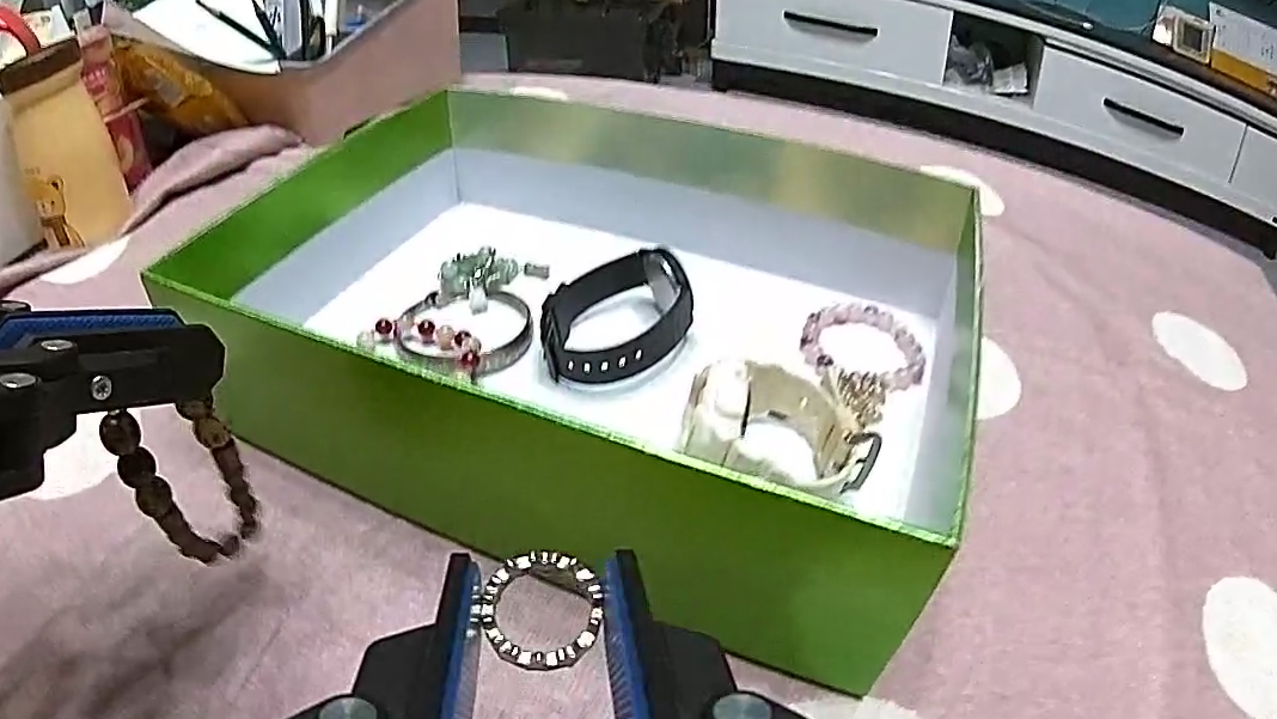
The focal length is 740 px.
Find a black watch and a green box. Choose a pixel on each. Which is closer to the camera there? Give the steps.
Black watch: at (653, 272), depth ≈ 31.4 cm
Green box: at (806, 585), depth ≈ 16.6 cm
Compare the depths: 16.6 < 31.4
Closer to the camera: green box
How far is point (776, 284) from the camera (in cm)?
34.1
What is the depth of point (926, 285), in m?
0.306
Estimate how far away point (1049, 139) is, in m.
1.453
